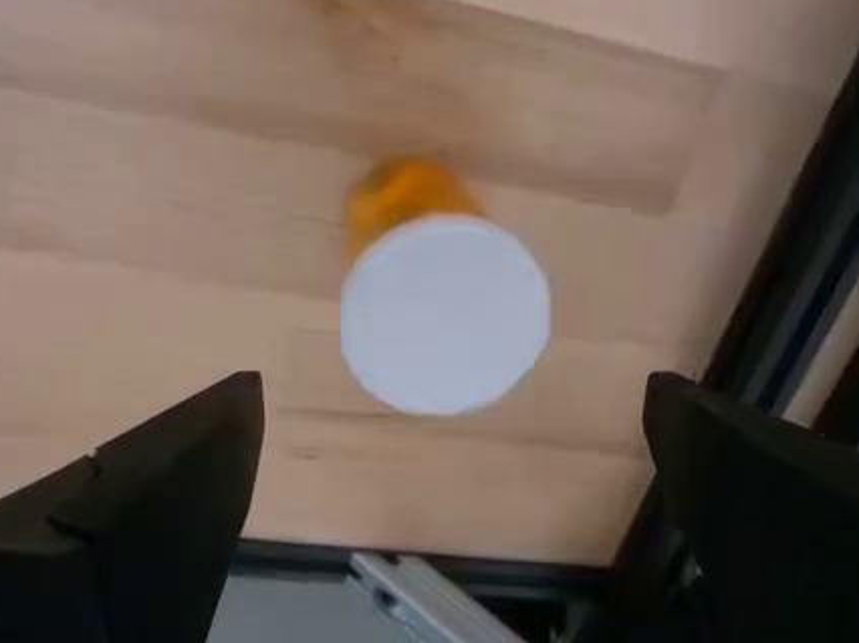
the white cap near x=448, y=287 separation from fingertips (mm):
29
